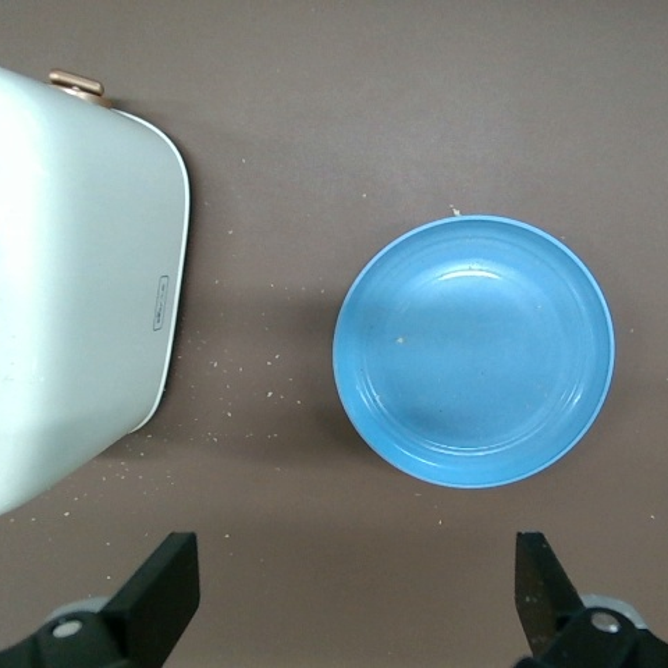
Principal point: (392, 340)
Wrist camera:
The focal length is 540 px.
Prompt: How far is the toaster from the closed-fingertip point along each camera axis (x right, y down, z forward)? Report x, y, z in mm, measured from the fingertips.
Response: [-138, -130, 79]

